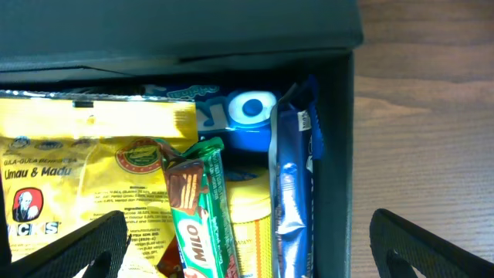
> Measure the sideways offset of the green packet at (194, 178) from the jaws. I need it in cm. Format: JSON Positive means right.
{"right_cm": -2.3}
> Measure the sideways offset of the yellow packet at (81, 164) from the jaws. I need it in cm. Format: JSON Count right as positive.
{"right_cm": -8.6}
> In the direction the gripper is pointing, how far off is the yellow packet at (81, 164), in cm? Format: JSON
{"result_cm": 4.1}
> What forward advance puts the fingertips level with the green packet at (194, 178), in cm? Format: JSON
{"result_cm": 2.7}
